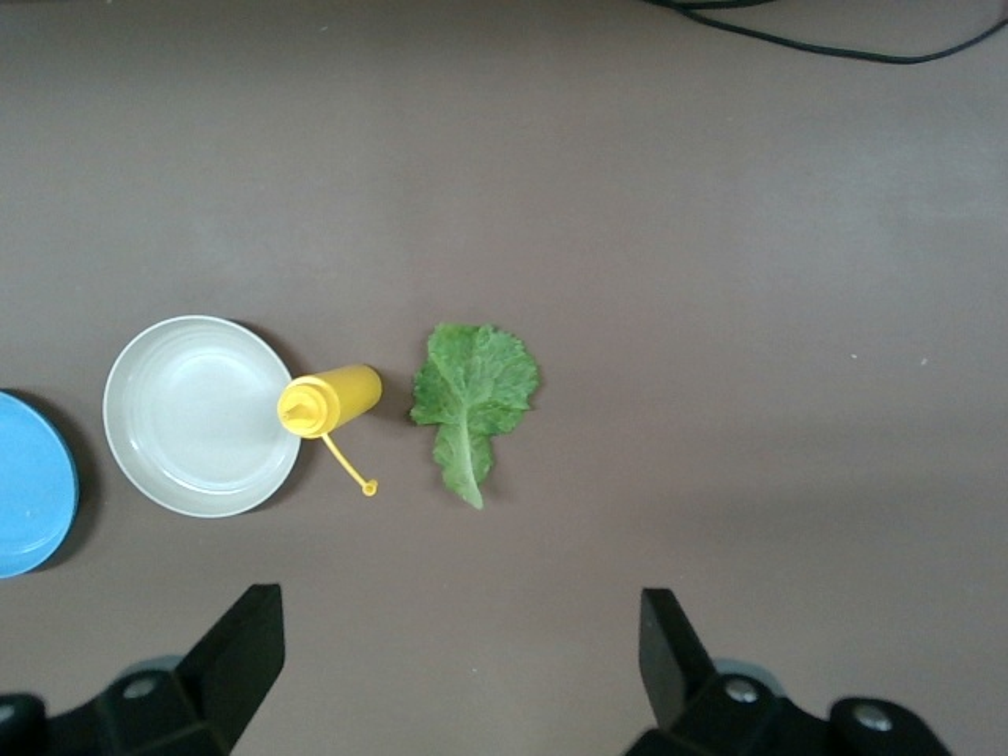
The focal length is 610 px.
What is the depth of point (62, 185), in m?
0.592
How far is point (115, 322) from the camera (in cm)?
60.5
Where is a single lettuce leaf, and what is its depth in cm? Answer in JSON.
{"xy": [473, 397], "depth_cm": 57.2}
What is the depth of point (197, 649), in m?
0.119
